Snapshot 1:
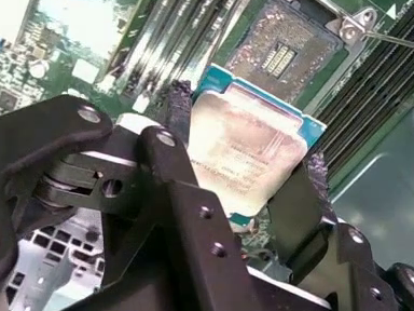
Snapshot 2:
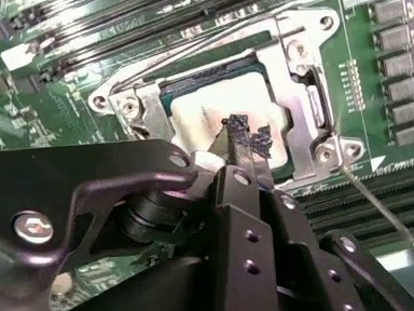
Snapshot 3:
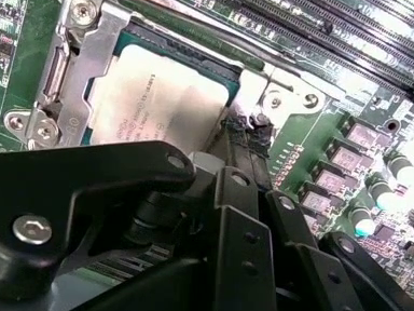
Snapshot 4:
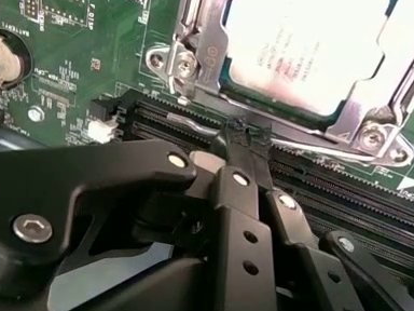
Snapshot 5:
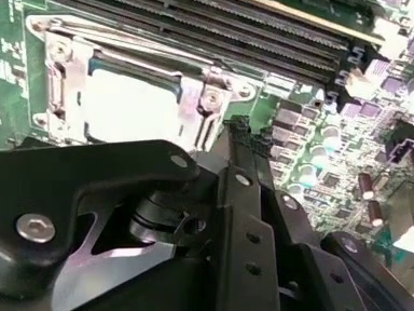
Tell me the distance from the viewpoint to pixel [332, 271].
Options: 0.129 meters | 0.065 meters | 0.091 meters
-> 0.091 meters
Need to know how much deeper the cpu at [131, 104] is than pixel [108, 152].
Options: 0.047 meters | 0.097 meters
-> 0.097 meters
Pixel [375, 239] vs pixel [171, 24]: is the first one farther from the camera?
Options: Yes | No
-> Yes
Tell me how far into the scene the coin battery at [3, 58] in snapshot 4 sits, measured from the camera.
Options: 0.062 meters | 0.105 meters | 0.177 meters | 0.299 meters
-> 0.177 meters
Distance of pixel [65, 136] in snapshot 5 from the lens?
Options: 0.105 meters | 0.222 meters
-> 0.222 meters
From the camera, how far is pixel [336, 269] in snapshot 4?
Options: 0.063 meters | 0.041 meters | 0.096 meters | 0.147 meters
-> 0.096 meters
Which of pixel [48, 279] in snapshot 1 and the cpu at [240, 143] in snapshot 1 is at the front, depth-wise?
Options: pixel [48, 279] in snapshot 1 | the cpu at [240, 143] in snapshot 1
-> the cpu at [240, 143] in snapshot 1
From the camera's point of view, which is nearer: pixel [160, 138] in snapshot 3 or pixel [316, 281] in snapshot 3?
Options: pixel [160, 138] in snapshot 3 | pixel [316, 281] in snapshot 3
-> pixel [316, 281] in snapshot 3
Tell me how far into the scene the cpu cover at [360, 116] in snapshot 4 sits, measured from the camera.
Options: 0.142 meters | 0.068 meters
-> 0.142 meters
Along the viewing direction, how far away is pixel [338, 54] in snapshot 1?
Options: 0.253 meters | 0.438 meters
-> 0.253 meters
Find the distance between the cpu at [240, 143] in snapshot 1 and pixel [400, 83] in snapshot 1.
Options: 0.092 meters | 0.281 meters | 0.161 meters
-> 0.161 meters
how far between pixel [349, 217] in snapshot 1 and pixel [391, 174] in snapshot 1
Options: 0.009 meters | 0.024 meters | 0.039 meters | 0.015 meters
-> 0.039 meters
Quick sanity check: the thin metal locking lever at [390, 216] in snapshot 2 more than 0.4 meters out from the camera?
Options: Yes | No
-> No
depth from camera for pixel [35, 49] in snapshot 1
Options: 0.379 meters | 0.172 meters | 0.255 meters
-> 0.255 meters
